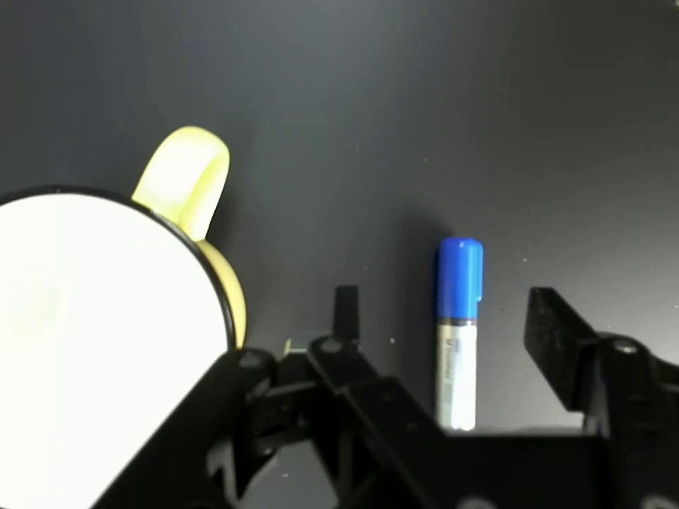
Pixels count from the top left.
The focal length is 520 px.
Looking at this photo, what's the depth of the marker at pixel [459, 282]? Answer in a sentence.
The marker at pixel [459, 282] is at a depth of 23.5 cm.
The surface at [386, 74] is how far from the camera? Answer in a sentence.
The distance between the lens and the surface at [386, 74] is 24.2 cm.
Which is the more faraway one, the surface at [433, 181] or the surface at [237, 397]? Answer in a sentence.
Of the pair the surface at [433, 181] and the surface at [237, 397], the one farther out is the surface at [433, 181].
What is the distance between the camera and the surface at [566, 381]? Answer in a sentence.
Along the camera's viewing axis, the surface at [566, 381] is 13.7 cm out.
